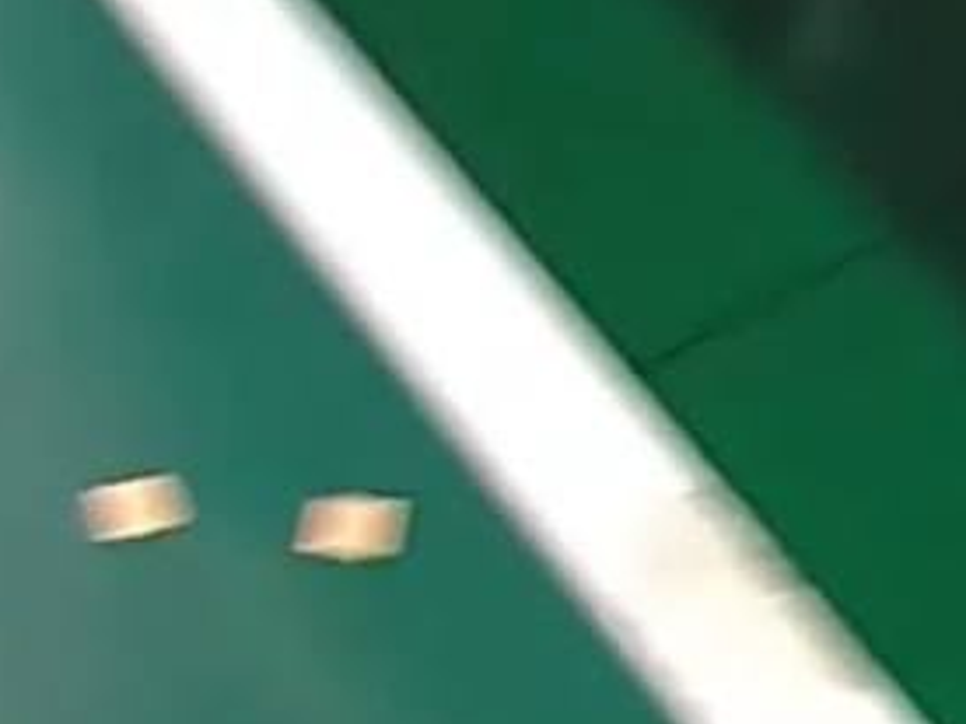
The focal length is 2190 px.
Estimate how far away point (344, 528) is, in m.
0.538
